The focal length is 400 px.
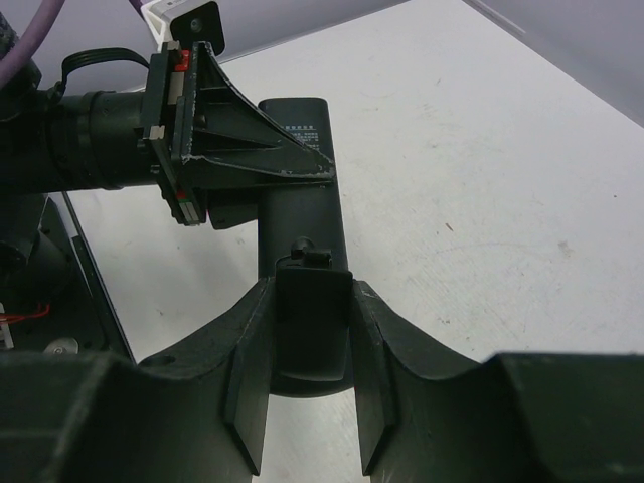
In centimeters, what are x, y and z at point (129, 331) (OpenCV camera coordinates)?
(-17.8, 8.5, 36.8)

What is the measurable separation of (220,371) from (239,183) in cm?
15.9

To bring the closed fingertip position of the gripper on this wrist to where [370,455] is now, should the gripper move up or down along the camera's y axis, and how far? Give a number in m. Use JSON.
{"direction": "down", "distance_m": 0.037}

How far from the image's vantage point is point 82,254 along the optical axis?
0.407 metres

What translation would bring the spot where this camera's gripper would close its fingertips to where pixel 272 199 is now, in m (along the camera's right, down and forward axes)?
(-0.024, -0.041, 0.073)

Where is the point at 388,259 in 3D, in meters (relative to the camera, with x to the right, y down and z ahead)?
(0.073, 0.020, 0.420)

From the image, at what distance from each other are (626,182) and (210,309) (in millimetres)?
522

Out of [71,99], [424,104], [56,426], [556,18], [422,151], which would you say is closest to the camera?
[56,426]

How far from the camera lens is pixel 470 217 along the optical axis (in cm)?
45.4

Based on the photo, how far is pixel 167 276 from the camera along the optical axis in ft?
1.311

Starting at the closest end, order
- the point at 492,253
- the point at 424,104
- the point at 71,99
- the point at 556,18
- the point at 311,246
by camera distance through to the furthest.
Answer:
1. the point at 311,246
2. the point at 71,99
3. the point at 492,253
4. the point at 424,104
5. the point at 556,18

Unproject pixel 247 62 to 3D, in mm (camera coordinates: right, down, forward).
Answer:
(-110, -267, 594)

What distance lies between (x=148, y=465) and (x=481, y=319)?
1.270ft

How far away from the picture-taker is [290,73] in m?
0.583

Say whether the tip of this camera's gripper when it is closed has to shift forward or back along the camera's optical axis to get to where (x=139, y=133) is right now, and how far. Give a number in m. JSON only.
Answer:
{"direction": "forward", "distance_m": 0.054}

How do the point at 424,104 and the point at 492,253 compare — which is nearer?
the point at 492,253

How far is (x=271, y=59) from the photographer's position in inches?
23.57

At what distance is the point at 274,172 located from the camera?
8.61 inches

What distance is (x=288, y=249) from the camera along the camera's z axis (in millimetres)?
206

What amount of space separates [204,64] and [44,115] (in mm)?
95

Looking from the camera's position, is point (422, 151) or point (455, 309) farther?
point (422, 151)

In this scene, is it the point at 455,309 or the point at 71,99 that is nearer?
the point at 71,99

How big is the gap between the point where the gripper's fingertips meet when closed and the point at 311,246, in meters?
0.056

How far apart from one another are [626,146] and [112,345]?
2.182 ft

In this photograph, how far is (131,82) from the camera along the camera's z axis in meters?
0.587

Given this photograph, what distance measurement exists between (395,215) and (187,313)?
0.805 feet

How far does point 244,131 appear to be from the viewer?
233 millimetres
